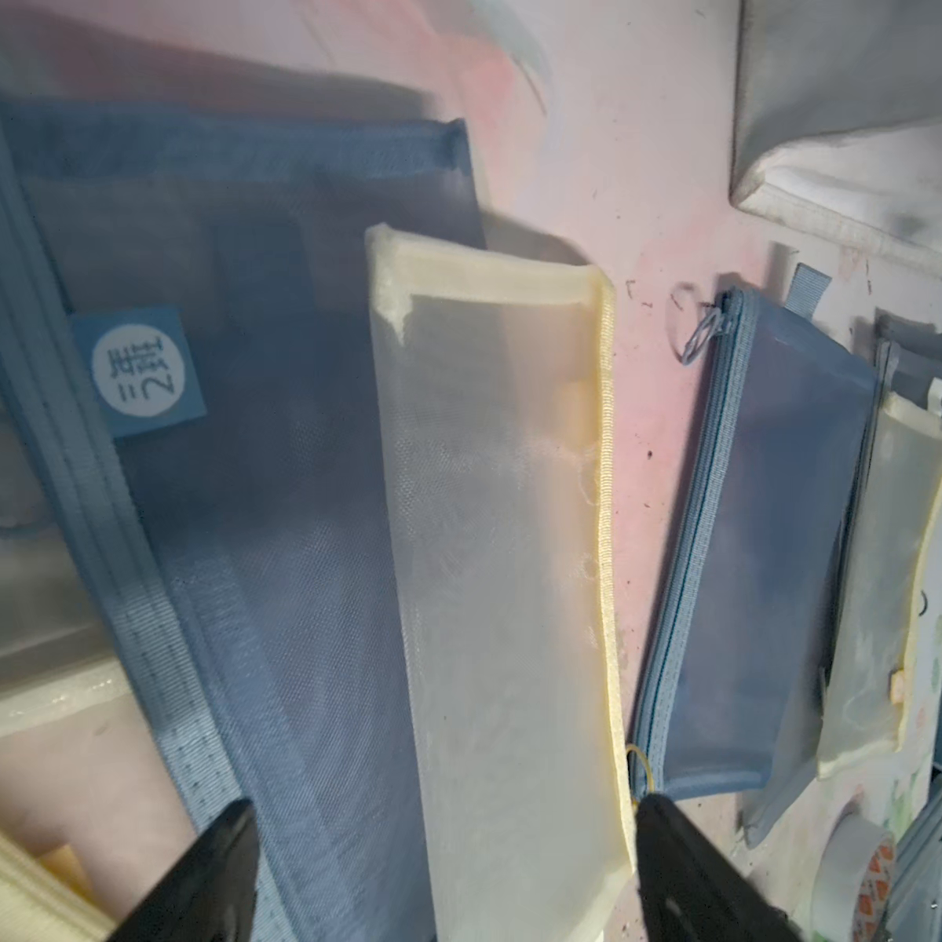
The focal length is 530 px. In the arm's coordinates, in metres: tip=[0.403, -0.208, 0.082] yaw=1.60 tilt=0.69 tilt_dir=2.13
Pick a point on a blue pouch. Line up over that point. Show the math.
Blue pouch: pixel (241, 457)
Going straight down, the gripper lands at: (324, 678)
Gap right in the image ≈ -0.018 m
Gap up in the image ≈ 0.057 m
Image right, in the arm's axes = (cos(yaw), sin(yaw)) = (cos(1.60), sin(1.60)) = (-0.029, 1.000)
Image up, in the arm's axes = (-sin(yaw), cos(yaw)) = (-1.000, -0.029)
Move = gap right * image right + gap up * image up = -0.018 * (-0.029, 1.000) + 0.057 * (-1.000, -0.029) = (-0.056, -0.020) m
New position = tip + move = (0.403, -0.208) + (-0.056, -0.020) = (0.347, -0.228) m
Distance to move = sqrt((-0.056)^2 + (-0.020)^2) = 0.059 m
Already lined up (within 0.02 m)? 0.059 >= 0.02, so no
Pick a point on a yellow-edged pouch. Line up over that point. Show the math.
Yellow-edged pouch: pixel (494, 530)
Going straight down, the gripper lands at: (324, 678)
Gap right in the image ≈ 0.059 m
Gap up in the image ≈ 0.031 m
Image right, in the arm's axes = (cos(yaw), sin(yaw)) = (cos(1.60), sin(1.60)) = (-0.029, 1.000)
Image up, in the arm's axes = (-sin(yaw), cos(yaw)) = (-1.000, -0.029)
Move = gap right * image right + gap up * image up = 0.059 * (-0.029, 1.000) + 0.031 * (-1.000, -0.029) = (-0.033, 0.058) m
New position = tip + move = (0.403, -0.208) + (-0.033, 0.058) = (0.370, -0.150) m
Distance to move = sqrt((-0.033)^2 + 0.058^2) = 0.067 m
Already lined up (within 0.02 m)? 0.067 >= 0.02, so no
